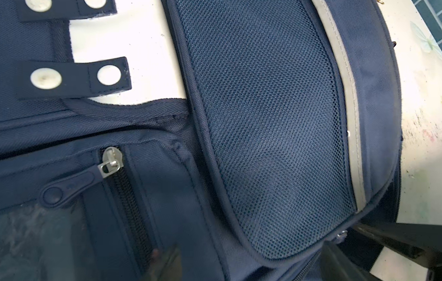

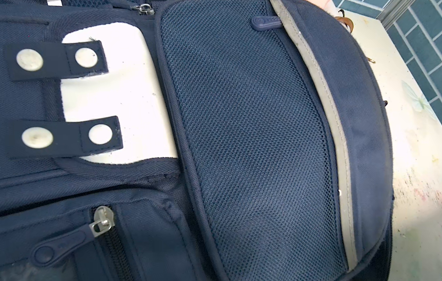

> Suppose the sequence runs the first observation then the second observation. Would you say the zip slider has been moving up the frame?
no
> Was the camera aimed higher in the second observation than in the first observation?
yes
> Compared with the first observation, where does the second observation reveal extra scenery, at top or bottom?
top
